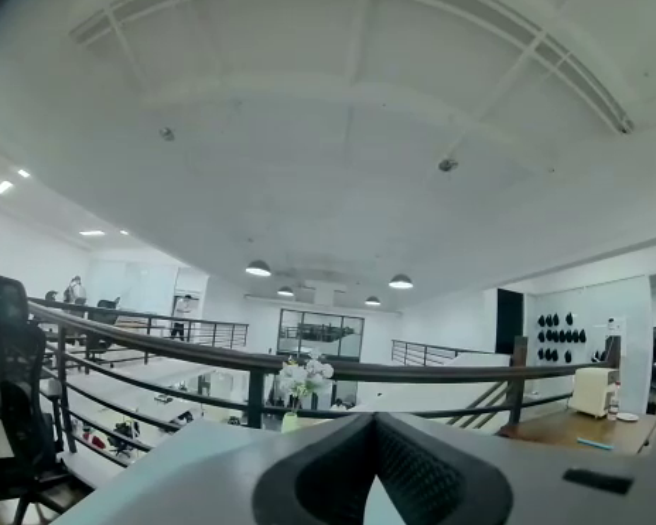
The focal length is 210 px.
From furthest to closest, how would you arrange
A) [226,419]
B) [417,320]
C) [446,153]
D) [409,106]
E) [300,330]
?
[300,330]
[417,320]
[226,419]
[446,153]
[409,106]

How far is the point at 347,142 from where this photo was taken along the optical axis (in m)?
2.564

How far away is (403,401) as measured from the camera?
186.3 centimetres

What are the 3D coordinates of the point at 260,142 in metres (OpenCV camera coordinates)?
(-0.902, -1.582, 2.729)

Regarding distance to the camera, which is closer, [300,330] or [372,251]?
[372,251]

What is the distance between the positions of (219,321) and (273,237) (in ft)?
8.881

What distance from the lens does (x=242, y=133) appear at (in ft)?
8.599

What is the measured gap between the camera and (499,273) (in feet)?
8.281

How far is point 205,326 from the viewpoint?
5.041 metres

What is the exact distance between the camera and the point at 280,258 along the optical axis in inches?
222.32

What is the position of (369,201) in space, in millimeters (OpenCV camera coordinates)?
(648, -994, 3417)

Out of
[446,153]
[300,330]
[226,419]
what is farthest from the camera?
[300,330]

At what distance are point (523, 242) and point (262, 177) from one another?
12.715 feet

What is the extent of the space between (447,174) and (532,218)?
130.6 centimetres

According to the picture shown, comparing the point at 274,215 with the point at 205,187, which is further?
the point at 274,215

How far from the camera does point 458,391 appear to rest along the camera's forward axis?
1902 mm

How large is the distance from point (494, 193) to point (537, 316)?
293.0 cm

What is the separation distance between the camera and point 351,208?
11.989ft

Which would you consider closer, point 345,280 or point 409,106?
point 409,106

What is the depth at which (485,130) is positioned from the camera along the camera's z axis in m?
1.855

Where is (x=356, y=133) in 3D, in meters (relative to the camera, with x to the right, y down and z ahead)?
(0.295, -1.541, 2.424)

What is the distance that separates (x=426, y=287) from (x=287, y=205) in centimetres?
343.8

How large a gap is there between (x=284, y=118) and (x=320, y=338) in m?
5.952
